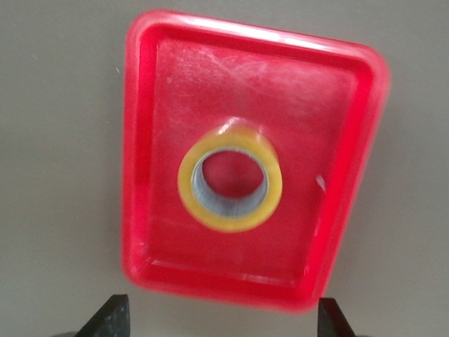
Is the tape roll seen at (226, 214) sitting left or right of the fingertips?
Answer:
I'm going with left.
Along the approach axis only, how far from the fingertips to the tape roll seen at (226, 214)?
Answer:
Close to 20.5 cm.
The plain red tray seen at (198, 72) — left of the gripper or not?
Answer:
Yes.
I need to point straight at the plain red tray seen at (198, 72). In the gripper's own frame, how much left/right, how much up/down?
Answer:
Move the gripper 4.1 cm left and 16.2 cm up.
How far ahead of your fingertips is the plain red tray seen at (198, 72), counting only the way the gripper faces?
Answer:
That'd be 20.9 cm.
